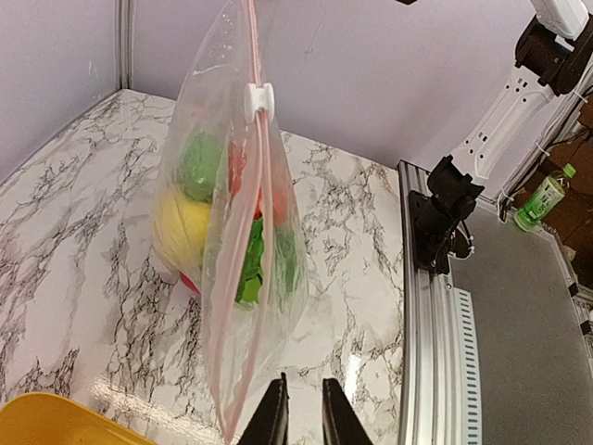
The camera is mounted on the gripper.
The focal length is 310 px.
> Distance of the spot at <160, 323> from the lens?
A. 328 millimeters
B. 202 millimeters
A. 328 millimeters
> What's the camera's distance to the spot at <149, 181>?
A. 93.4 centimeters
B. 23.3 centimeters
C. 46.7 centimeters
C. 46.7 centimeters
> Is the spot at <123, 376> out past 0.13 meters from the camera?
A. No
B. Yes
B. Yes
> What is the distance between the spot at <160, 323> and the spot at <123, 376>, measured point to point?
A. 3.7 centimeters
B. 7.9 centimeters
B. 7.9 centimeters
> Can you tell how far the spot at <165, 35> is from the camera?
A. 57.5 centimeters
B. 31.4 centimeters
A. 57.5 centimeters
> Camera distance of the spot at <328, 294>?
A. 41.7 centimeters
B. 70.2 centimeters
A. 41.7 centimeters
